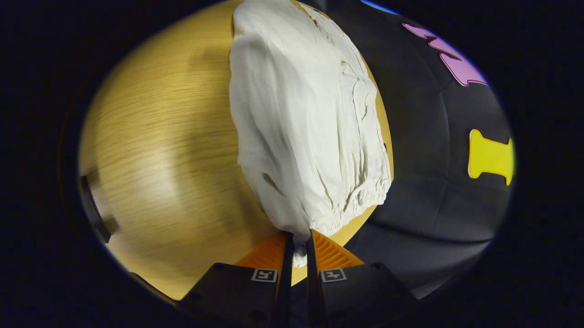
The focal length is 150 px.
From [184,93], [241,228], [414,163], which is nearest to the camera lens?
[184,93]

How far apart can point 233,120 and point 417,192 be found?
1.874 ft

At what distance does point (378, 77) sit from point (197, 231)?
68.1 cm

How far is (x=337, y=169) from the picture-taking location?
0.170 m

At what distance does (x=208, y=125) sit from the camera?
0.092 meters

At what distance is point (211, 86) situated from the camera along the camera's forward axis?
3.46 inches

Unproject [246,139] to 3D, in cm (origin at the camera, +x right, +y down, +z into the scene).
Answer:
(-3.5, -2.4, 10.5)

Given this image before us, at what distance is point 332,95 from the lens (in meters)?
0.169

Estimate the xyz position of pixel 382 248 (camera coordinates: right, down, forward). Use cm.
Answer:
(31.7, 32.5, 36.9)

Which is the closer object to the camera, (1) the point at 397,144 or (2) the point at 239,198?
(2) the point at 239,198

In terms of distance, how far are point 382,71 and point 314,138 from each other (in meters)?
0.550

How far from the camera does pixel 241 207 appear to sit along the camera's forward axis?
110 millimetres

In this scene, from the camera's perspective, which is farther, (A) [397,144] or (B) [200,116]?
(A) [397,144]

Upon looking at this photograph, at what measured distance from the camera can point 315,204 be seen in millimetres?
140

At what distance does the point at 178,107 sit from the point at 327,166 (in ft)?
0.515

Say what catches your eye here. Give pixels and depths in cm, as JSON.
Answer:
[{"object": "gathered elastic waistband", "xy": [360, 200], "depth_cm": 20.8}]

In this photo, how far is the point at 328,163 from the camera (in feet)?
0.522

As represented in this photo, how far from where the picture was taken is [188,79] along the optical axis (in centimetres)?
7.3
